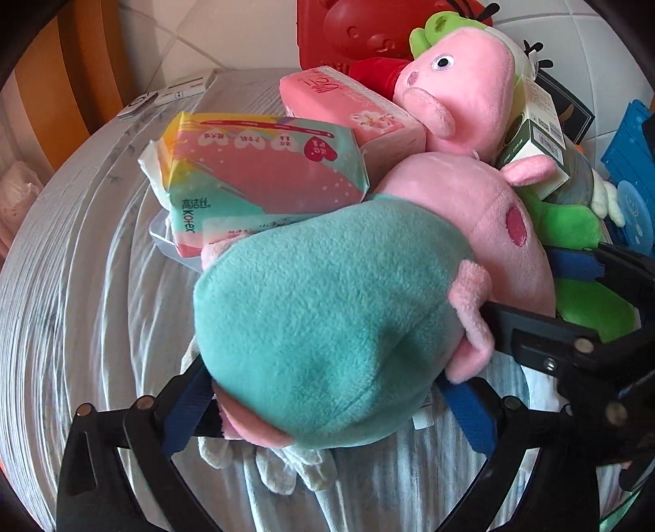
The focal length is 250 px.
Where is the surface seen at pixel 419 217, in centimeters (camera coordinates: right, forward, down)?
(2.8, 7.4, -1.9)

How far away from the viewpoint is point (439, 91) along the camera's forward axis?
0.318 feet

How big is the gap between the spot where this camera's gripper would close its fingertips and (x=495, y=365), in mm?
112

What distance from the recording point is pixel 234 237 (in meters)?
0.083

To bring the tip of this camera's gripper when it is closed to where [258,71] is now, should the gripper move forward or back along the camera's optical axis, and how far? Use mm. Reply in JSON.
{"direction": "forward", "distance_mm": 235}

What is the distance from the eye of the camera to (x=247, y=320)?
0.061 m

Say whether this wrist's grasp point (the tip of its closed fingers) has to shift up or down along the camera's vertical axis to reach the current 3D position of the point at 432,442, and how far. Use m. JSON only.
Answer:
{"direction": "down", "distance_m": 0.055}

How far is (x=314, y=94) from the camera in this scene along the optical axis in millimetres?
121

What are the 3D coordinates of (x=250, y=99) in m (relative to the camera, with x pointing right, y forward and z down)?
(-0.112, 0.281, -0.255)

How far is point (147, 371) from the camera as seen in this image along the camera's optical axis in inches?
4.45

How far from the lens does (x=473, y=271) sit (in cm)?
6.7

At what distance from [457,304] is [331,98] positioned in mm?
127

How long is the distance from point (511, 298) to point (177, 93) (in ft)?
1.701

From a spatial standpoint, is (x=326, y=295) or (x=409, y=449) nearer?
(x=326, y=295)

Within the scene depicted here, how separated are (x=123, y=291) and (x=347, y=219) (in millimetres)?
163

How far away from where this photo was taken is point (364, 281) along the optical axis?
6.2 cm

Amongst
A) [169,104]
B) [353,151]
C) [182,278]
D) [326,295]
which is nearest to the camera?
[326,295]

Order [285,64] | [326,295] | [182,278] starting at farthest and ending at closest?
1. [285,64]
2. [182,278]
3. [326,295]

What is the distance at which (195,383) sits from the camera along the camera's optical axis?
0.242 ft

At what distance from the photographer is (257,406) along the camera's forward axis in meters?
0.063

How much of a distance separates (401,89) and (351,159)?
0.088 m

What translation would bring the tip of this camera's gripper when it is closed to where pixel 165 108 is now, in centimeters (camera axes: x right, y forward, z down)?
(-26.7, 14.7, -31.3)

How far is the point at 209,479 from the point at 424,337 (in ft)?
0.423

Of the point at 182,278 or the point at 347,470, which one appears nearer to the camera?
the point at 347,470

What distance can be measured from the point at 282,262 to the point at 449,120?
98mm

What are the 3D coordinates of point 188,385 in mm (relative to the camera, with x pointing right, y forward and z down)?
(-47, 71, 36)

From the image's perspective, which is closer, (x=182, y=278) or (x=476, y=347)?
(x=476, y=347)
